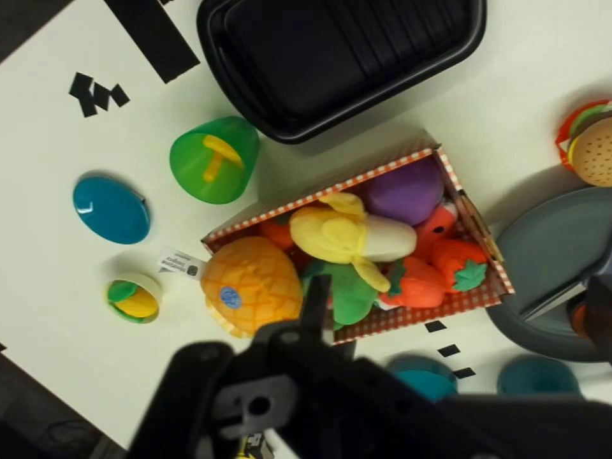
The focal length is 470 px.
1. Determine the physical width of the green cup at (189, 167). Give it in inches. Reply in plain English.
The estimated width of the green cup at (189, 167) is 4 in.
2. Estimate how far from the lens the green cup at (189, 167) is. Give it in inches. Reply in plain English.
The green cup at (189, 167) sits 18 in from the camera.
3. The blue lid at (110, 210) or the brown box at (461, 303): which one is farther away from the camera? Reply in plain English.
Comparing the brown box at (461, 303) and the blue lid at (110, 210), the more distant object is the blue lid.
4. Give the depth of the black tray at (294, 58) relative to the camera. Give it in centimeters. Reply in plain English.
The distance from the camera to the black tray at (294, 58) is 46 cm.
